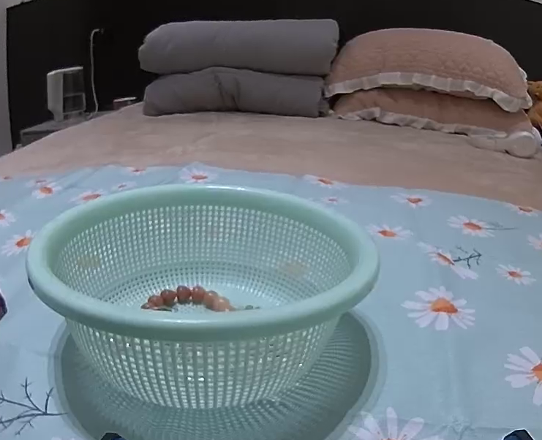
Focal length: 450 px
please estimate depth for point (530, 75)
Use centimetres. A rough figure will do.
155 cm

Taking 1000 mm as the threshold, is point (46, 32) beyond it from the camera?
yes

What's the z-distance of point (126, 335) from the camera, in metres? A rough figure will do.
0.17 m

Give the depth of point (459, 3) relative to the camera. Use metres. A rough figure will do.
1.53 m

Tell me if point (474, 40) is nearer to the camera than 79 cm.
no

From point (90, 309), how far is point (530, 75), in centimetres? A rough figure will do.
188 cm

